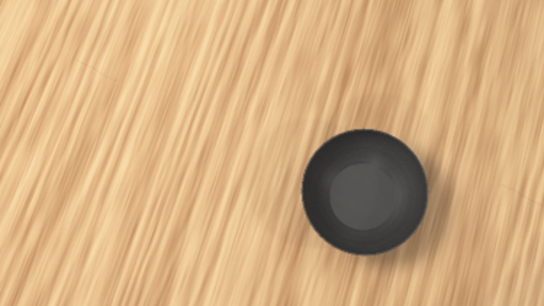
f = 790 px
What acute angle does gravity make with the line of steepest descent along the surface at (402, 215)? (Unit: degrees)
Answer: around 49 deg
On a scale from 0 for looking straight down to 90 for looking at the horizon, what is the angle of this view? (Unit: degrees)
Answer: around 12 deg
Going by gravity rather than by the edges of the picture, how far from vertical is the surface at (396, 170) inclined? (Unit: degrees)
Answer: around 50 deg
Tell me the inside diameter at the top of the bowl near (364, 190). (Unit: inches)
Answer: around 3.4 inches
